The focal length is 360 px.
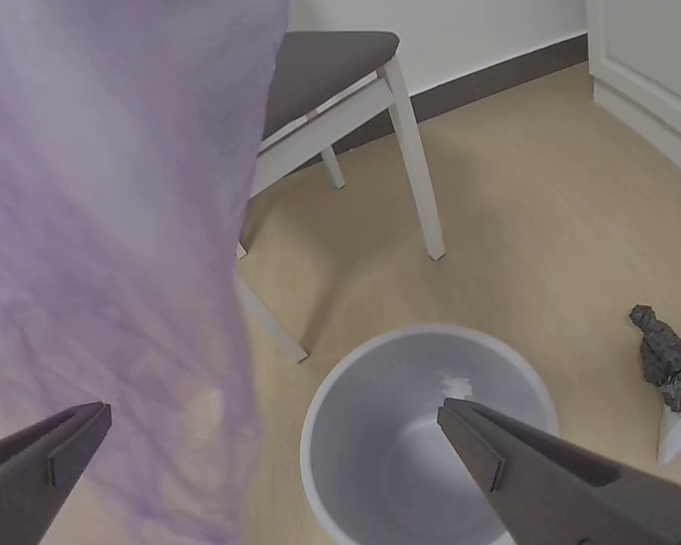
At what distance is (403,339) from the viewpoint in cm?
37.4

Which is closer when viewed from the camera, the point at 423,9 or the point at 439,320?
the point at 439,320

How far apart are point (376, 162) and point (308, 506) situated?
0.815m

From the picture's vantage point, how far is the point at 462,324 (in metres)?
0.612

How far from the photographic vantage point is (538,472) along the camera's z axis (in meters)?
0.065

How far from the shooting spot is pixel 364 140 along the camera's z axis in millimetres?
1027

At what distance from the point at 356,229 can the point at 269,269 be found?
0.748 ft

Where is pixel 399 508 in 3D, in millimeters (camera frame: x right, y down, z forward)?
(92, 328, 462)

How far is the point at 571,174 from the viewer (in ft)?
2.334

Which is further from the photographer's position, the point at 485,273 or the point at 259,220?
the point at 259,220

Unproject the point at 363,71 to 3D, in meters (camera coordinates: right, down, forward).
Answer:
(0.034, -0.232, 0.381)

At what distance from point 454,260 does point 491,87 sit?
625 mm

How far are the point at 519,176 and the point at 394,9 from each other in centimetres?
51.4

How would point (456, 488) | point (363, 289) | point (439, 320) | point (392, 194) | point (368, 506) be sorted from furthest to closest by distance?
point (392, 194) → point (363, 289) → point (439, 320) → point (456, 488) → point (368, 506)

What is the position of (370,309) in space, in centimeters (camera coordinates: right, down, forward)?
(5.7, 7.1, 69.2)

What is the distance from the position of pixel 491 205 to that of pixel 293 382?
21.16 inches

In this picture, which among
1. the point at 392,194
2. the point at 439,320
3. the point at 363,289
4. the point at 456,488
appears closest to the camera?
the point at 456,488

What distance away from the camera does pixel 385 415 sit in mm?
470

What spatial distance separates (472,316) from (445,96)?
2.229ft

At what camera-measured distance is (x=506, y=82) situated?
0.954 metres

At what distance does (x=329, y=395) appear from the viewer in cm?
36.4

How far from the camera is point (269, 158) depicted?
40.5 centimetres

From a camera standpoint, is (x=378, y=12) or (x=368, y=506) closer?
(x=368, y=506)
